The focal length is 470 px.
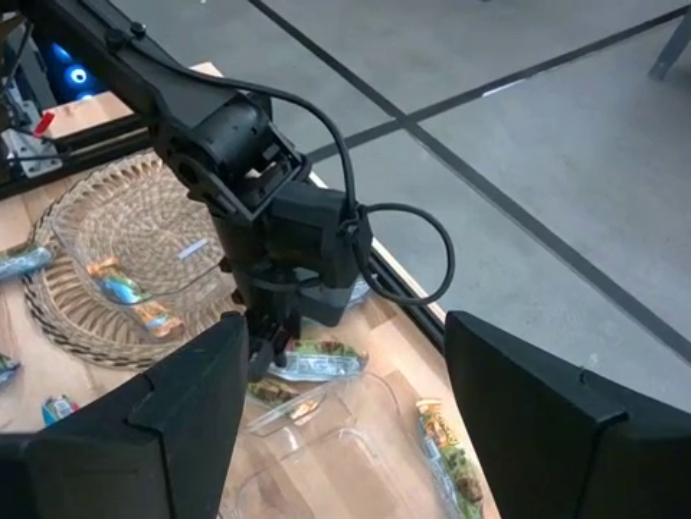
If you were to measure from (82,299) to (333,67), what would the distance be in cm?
230.7

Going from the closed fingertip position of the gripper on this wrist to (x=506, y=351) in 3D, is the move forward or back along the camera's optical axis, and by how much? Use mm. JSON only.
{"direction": "back", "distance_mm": 24}

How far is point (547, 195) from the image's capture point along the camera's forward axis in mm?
2032

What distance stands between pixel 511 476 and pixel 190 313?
514mm

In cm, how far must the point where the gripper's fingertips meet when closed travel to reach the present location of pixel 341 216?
23.7

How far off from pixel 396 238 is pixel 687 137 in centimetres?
164.5

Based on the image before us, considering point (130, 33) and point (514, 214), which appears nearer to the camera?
point (130, 33)

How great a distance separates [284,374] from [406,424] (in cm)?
13.9

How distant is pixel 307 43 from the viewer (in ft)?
8.87

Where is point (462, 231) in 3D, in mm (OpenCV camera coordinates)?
(448, -109, 1850)

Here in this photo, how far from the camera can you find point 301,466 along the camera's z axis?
463mm

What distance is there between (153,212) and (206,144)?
1.207ft

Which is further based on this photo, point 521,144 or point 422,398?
point 521,144

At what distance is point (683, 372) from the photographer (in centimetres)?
155.4

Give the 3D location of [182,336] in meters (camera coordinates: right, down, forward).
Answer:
(-0.189, 0.088, 0.531)

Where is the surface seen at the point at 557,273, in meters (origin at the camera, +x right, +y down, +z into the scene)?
(0.768, 0.049, 1.763)

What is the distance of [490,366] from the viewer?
3.45 inches

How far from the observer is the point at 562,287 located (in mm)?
1721

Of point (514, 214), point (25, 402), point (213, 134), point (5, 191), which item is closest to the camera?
point (213, 134)

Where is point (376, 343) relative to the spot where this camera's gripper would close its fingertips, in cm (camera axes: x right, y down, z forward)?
(3.2, 8.0, 44.4)

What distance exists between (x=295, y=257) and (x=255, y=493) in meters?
0.25

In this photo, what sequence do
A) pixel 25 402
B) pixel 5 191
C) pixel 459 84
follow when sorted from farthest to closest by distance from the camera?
pixel 459 84 → pixel 5 191 → pixel 25 402

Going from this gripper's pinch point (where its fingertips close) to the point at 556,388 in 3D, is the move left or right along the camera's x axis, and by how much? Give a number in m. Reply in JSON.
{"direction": "right", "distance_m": 0.028}

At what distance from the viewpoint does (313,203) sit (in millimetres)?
342

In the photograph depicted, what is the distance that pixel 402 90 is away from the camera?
2461mm

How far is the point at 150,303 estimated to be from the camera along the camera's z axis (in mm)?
533

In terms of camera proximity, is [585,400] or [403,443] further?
[403,443]
